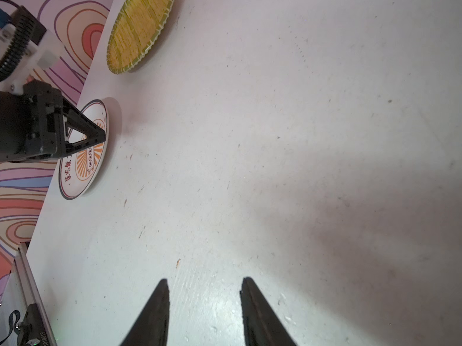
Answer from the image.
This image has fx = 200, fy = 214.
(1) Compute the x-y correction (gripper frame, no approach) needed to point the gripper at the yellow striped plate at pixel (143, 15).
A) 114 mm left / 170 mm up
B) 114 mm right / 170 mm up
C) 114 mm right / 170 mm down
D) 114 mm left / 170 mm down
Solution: A
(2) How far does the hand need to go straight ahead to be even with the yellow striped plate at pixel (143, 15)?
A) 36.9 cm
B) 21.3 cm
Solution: A
